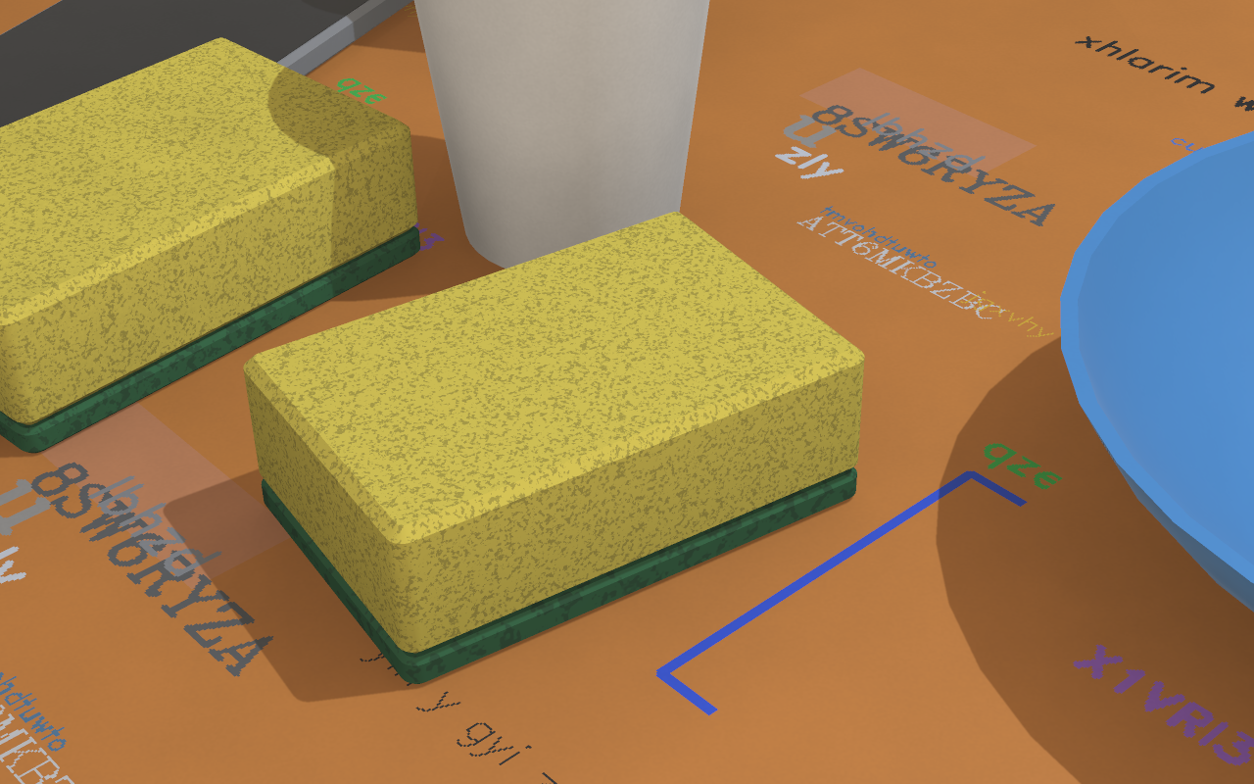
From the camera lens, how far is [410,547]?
31.5 centimetres

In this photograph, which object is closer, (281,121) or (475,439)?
(475,439)

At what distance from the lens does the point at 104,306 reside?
0.383m

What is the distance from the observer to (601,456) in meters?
0.330

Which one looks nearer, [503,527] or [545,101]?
[503,527]

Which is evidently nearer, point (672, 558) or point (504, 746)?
point (504, 746)

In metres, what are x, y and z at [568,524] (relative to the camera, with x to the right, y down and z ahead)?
(-0.010, 0.022, 0.332)

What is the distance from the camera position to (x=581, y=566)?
339 mm

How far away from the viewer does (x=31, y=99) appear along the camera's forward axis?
0.489 metres

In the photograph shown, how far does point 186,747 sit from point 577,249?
0.390ft

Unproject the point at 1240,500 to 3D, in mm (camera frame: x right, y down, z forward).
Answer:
(108, 19, 356)

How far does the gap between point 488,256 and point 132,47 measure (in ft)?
0.433

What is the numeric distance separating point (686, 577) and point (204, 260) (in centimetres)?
11.8

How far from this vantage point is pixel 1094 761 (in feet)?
1.039

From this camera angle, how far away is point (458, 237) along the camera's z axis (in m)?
0.449

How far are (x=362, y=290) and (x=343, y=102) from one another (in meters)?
0.041

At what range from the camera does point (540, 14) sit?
38.9 centimetres
